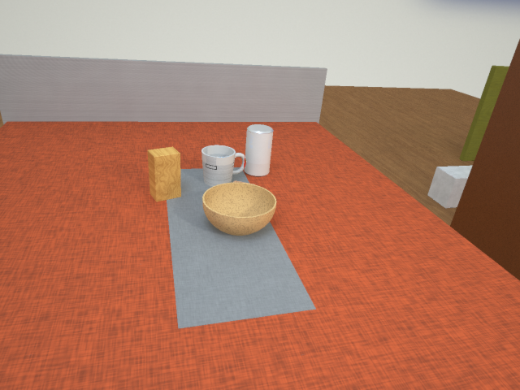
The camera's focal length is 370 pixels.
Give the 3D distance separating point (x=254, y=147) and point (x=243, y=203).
18.6 cm
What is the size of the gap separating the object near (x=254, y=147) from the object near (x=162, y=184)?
19.8 cm
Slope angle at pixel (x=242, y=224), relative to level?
80°
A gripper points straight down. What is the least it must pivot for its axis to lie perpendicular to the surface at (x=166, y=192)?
90°
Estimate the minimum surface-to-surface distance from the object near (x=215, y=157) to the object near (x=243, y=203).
8.8 cm
